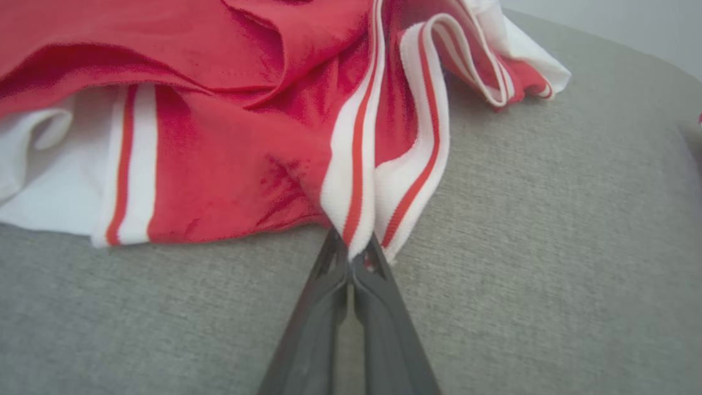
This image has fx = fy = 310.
Operator: How far from pixel (112, 348) is the red garment located at (228, 163)? Measure in centimeters. Reply in plain English.
Robot: Somewhere around 6.9 cm.
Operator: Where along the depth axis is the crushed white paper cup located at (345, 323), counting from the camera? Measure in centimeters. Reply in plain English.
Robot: No crushed white paper cup in view, so I can't say.
